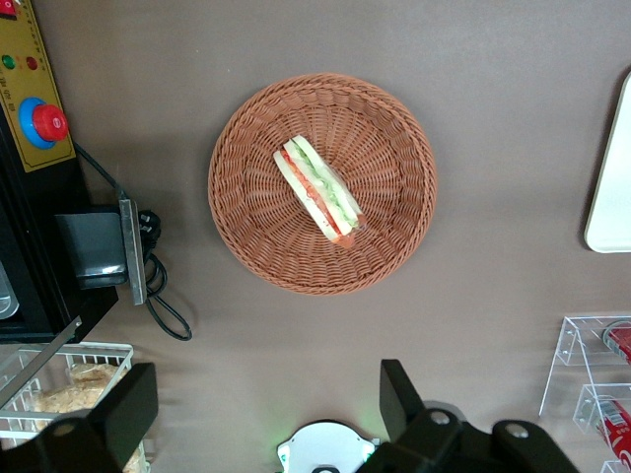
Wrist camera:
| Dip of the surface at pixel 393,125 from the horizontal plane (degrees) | 64 deg |
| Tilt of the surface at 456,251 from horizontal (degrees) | 0 deg |
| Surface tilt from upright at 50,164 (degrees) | 2 deg |
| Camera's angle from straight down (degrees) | 23 deg |
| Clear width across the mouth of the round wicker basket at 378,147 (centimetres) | 27.5 cm |
